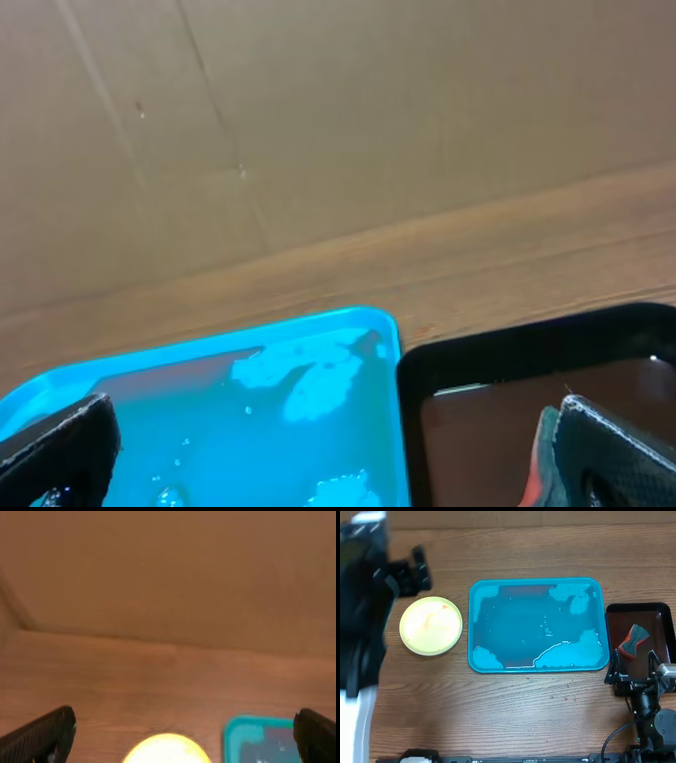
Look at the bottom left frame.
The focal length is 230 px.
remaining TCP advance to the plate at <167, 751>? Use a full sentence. Along the tool axis, the plate at <167, 751> sits beyond the tool tip by 243 mm.
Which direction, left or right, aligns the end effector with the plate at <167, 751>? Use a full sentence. In this image, the plate at <167, 751> sits on the gripper's left.
